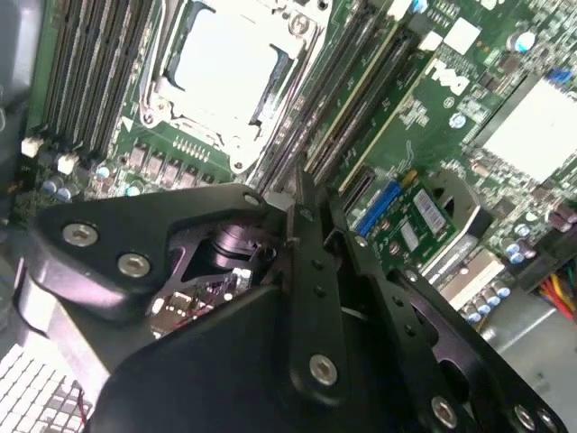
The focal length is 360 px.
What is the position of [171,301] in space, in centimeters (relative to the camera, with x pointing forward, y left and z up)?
(24.9, 8.1, -6.2)

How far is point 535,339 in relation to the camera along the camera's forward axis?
0.727ft

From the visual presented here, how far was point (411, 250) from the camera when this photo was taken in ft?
0.548

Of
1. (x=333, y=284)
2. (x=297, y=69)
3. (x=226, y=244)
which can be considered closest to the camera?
(x=333, y=284)

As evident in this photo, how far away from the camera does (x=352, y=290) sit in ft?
0.358

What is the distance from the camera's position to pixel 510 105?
7.18 inches

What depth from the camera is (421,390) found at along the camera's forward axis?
69 millimetres

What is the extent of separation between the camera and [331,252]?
0.418ft

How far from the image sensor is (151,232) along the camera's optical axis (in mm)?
82

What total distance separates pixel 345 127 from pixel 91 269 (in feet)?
0.512

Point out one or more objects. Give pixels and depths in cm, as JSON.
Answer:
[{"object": "processor socket", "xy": [230, 63], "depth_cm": 17.6}]

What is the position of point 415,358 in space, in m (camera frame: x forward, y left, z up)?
(0.078, -0.028, -0.032)

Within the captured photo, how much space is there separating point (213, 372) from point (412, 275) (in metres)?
0.085

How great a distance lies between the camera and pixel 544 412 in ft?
0.281

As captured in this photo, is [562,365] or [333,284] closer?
[333,284]

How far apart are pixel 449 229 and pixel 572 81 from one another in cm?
11.1

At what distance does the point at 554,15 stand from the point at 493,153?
0.222ft

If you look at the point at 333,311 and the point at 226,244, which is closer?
the point at 333,311
